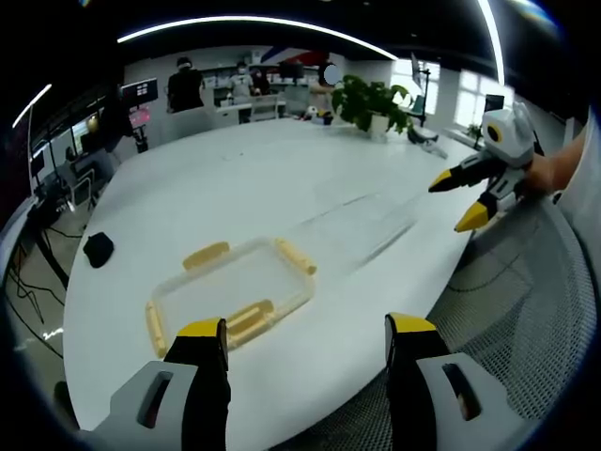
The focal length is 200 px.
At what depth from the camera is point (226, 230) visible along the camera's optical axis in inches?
11.28

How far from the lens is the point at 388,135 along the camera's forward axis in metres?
0.896

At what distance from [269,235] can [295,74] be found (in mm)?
4191

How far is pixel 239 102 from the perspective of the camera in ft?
8.490

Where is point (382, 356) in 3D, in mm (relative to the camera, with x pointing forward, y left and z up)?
(149, -73, -123)

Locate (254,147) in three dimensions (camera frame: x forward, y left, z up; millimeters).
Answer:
(621, 172, 266)

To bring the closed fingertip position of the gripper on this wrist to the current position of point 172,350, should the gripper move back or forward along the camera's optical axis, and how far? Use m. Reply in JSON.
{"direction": "back", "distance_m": 0.062}

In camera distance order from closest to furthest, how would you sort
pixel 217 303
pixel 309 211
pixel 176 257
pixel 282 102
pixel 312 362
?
pixel 312 362
pixel 217 303
pixel 176 257
pixel 309 211
pixel 282 102

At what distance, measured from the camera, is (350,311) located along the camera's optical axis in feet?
0.629

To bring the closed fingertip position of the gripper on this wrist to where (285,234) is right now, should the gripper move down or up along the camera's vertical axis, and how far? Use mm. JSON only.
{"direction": "up", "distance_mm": 39}

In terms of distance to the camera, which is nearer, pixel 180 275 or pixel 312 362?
pixel 312 362

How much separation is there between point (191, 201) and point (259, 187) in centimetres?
14.5

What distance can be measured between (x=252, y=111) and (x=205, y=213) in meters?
2.835

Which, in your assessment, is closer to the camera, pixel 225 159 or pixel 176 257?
pixel 176 257

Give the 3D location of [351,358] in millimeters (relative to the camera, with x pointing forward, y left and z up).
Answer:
(151, -42, -122)

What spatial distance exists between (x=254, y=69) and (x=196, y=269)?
4720 mm

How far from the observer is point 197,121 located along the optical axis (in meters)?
0.864

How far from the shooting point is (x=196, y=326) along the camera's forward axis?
0.281 ft

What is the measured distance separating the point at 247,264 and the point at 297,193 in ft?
0.614

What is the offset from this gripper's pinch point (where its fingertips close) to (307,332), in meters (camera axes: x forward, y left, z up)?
(0.049, -0.004, -0.052)

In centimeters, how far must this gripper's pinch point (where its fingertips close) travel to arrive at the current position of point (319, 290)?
9.3

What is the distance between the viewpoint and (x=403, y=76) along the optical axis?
3909 millimetres

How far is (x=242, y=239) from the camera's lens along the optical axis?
274 millimetres

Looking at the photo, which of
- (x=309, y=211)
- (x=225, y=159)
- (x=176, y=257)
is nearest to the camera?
(x=176, y=257)

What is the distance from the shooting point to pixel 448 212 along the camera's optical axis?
1.143ft

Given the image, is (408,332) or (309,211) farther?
(309,211)

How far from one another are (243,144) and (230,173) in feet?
0.907
